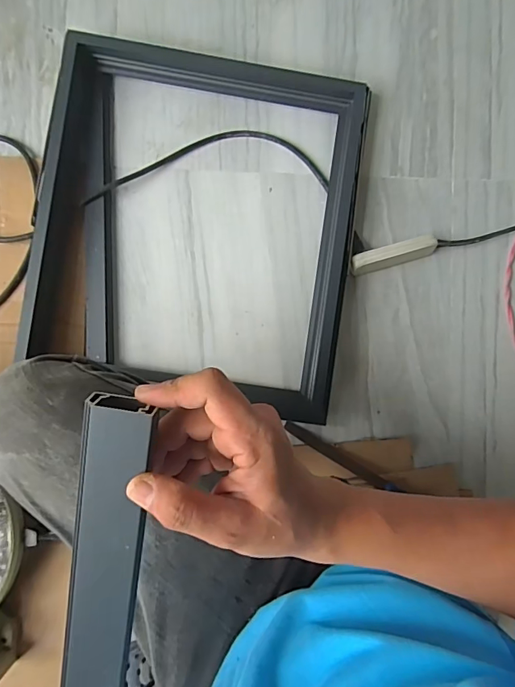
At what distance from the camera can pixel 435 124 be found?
0.78 m

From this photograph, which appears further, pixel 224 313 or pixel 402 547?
pixel 224 313

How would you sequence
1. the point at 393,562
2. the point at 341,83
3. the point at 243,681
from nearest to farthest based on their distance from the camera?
1. the point at 393,562
2. the point at 243,681
3. the point at 341,83

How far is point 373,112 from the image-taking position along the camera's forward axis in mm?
771

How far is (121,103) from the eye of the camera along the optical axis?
75.2cm

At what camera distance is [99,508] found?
0.24 metres

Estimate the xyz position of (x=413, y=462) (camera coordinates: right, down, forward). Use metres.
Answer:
(0.273, 0.208, 0.767)

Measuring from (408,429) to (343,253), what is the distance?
0.33 m

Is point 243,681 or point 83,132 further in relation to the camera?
point 83,132

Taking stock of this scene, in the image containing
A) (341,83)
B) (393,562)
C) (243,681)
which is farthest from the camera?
(341,83)

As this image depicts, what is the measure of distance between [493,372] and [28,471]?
0.73 m

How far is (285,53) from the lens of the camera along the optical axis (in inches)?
30.05

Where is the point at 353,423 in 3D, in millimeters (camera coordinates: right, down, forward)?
(165, 139, 756)

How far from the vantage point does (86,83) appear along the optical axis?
2.402 feet

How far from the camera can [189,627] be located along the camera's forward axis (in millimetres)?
367

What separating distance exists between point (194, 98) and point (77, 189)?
0.26 meters

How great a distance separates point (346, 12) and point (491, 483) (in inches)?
34.04

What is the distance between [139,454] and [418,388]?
63.7 centimetres

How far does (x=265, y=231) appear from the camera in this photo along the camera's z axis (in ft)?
2.52

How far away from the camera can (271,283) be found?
0.77 m

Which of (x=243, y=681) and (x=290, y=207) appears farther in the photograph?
(x=290, y=207)

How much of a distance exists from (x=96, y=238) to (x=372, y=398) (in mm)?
539

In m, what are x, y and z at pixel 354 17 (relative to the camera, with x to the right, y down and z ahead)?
(0.173, -0.577, 0.777)
